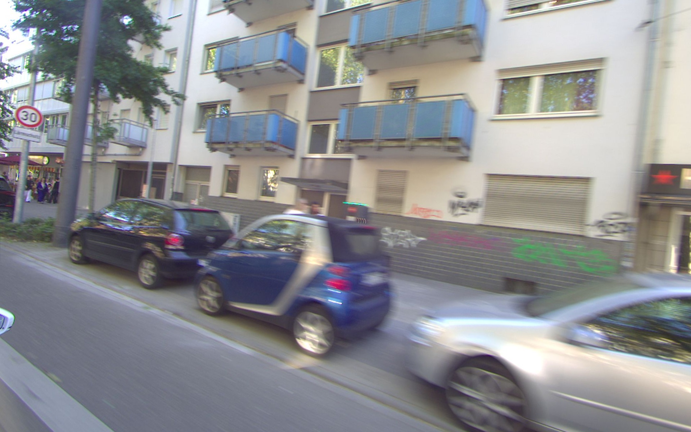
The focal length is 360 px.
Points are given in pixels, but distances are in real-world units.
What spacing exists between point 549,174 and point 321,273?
7.52 metres

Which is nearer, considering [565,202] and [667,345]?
[667,345]

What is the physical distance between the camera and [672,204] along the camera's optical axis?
7.34 m

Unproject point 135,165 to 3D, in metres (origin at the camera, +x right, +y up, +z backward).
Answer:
(-13.03, 3.55, -21.90)

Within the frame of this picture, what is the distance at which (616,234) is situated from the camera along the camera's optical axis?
26.9 ft

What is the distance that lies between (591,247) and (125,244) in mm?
9949

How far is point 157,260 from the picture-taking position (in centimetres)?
592

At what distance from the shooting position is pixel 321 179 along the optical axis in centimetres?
1289

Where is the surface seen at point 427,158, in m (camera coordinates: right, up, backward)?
(2.43, 1.95, -10.70)

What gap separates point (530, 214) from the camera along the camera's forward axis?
9228mm

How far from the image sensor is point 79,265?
714cm

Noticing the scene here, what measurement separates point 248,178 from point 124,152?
32.7 ft

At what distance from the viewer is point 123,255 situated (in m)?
6.33

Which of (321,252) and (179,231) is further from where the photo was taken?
(179,231)

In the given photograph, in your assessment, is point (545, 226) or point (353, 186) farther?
point (353, 186)

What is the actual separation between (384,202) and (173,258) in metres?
7.05

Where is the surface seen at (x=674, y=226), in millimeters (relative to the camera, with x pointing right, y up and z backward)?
(7021, -22, -7614)

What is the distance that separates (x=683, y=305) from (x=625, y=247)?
687 cm

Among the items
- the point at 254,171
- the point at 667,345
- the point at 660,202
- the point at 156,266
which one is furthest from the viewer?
the point at 254,171

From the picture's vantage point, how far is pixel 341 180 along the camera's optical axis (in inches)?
488

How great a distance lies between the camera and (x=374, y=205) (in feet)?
38.2

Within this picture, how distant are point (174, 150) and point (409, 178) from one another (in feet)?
41.1

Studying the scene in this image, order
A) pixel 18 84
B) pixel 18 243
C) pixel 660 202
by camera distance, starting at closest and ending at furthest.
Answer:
pixel 660 202 → pixel 18 243 → pixel 18 84
